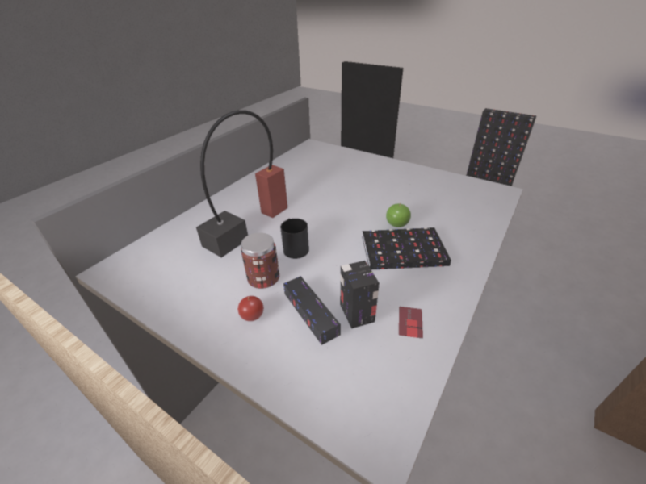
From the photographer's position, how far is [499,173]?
2.088 m

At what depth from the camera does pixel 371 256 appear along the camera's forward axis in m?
0.957

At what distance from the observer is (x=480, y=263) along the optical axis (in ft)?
3.144

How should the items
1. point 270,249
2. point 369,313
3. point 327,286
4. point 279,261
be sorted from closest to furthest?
point 369,313 → point 270,249 → point 327,286 → point 279,261

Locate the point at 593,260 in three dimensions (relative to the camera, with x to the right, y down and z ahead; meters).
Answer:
(1.827, 0.128, 2.344)

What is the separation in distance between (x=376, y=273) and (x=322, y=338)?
0.883 ft

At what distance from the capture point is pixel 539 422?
1.532m

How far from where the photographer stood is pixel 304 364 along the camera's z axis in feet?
2.384

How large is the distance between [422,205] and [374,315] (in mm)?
550

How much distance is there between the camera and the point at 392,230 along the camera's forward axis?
1.051 m

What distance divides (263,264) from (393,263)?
0.347 metres

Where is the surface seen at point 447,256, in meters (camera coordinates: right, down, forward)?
(0.341, 0.041, 0.950)

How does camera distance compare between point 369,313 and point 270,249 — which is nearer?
point 369,313

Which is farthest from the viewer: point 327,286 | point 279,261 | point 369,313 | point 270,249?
point 279,261

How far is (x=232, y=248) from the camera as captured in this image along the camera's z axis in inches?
40.14

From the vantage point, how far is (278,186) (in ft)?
3.665

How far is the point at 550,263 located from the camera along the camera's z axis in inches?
91.92

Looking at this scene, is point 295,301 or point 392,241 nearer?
point 295,301

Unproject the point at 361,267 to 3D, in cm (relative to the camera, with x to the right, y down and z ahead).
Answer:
(8.4, 5.6, 76.4)

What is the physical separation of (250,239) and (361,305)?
1.044ft

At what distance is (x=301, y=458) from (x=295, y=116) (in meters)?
1.458

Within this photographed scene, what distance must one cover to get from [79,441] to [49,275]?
132.0cm

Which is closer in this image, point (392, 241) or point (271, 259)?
point (271, 259)
